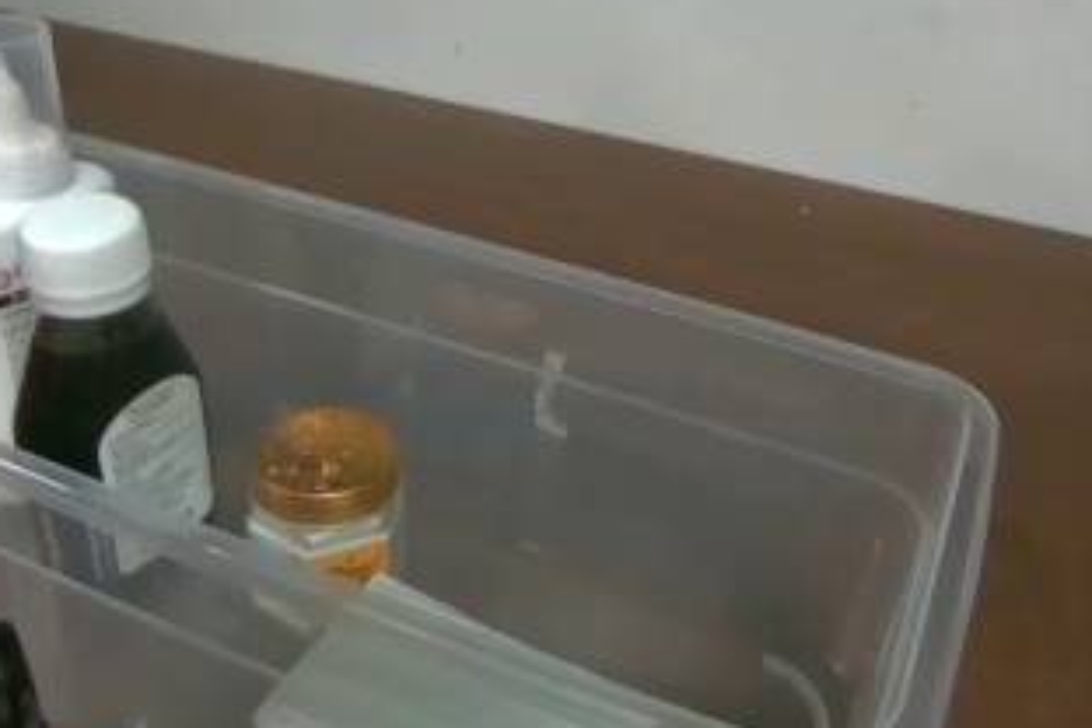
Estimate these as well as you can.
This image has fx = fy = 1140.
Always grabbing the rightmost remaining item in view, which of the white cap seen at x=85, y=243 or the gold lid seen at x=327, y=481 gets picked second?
the white cap
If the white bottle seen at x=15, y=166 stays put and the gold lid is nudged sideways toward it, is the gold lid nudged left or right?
left
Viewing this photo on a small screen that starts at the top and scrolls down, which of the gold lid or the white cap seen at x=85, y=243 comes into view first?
the white cap
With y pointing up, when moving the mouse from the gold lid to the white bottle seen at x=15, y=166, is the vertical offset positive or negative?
positive
